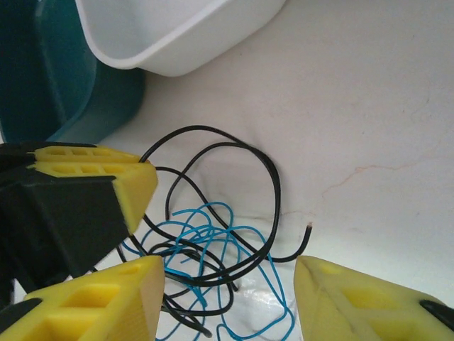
Question: If this photo were printed on thin paper and viewed from the front, which side would the teal bin at <60, 95> be on, left or right?
a: left
b: right
Answer: a

Question: Suppose the teal bin at <60, 95> and a cup placed at the exact middle of the image trade positions. Which way does the teal bin at <60, 95> travel, right or left?
a: left
b: right
Answer: b

